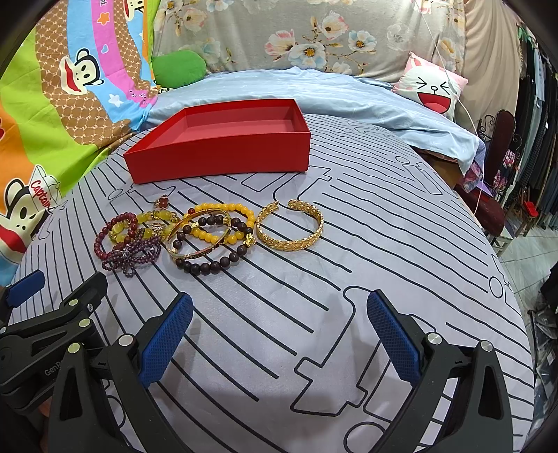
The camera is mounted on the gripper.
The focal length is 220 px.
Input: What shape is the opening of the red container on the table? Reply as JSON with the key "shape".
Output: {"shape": "rectangular"}
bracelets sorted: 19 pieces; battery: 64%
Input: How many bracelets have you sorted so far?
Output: 19 pieces
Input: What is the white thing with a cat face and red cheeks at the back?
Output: A pillow
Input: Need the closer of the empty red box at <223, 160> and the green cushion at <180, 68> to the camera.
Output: the empty red box
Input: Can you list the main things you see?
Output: I see a red box, several bracelets and bangles, a striped tablecloth, a bed with a light blue sheet, pillows, a colourful penguin-print cloth, hanging clothes and black gripper fingers.
